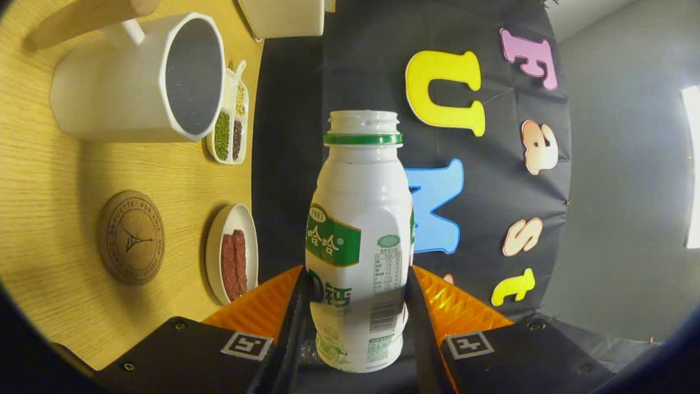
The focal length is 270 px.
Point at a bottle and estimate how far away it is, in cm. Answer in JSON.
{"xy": [360, 218], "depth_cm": 10.8}
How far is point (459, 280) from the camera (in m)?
0.941
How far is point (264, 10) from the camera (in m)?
0.444
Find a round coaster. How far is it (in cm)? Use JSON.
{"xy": [132, 205], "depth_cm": 16.7}
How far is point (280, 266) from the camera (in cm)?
78.2
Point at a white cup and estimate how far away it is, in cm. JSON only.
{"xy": [136, 89], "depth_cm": 8.6}
